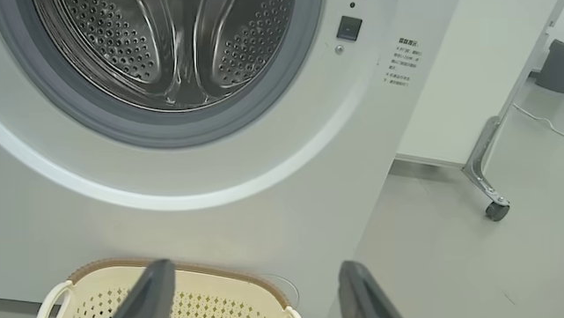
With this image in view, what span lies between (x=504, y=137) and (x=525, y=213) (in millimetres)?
721

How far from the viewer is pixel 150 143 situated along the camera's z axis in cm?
50.9

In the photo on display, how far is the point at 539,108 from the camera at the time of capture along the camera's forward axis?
8.572 feet

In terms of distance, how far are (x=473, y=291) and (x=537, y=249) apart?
340 mm

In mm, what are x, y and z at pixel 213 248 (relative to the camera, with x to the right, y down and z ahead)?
(-93, 121, 572)

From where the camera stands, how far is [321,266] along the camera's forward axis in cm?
60.3

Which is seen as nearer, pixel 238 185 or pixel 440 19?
pixel 440 19

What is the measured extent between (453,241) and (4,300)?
964 millimetres

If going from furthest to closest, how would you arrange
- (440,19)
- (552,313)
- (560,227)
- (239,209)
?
(560,227), (552,313), (239,209), (440,19)

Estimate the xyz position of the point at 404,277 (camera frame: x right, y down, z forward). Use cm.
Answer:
(25.6, 24.8, 90.6)

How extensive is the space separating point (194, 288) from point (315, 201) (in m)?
0.210

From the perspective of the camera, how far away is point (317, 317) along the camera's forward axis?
0.657m

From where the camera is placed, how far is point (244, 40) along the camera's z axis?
806mm

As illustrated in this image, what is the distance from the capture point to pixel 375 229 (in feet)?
3.431

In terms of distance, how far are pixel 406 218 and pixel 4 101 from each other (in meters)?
0.940

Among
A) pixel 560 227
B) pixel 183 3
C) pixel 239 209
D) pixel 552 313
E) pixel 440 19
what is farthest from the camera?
pixel 560 227

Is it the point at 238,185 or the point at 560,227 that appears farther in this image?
the point at 560,227

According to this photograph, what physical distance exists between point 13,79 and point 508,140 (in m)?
1.907

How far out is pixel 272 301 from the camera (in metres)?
0.567

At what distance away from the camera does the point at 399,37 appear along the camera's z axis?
46.3 cm

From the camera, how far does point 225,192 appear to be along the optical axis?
54.3 centimetres

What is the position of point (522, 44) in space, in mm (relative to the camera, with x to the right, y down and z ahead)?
(629, -297, 1208)

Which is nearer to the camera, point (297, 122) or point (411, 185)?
point (297, 122)
